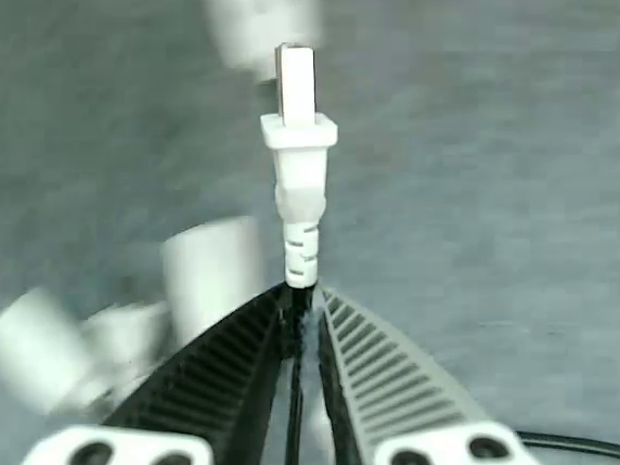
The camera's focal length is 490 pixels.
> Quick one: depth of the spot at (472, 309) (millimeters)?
In camera coordinates, the spot at (472, 309) has a depth of 193 millimeters.
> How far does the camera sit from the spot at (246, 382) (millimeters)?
In camera coordinates, the spot at (246, 382) has a depth of 94 millimeters.
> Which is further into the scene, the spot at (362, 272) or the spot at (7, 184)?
Out of the spot at (362, 272) and the spot at (7, 184), the one further from the camera is the spot at (7, 184).
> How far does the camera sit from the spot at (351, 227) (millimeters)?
The camera's distance to the spot at (351, 227) comes out to 199 millimeters.
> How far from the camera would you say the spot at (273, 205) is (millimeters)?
From the lens, the spot at (273, 205) is about 206 millimeters away.
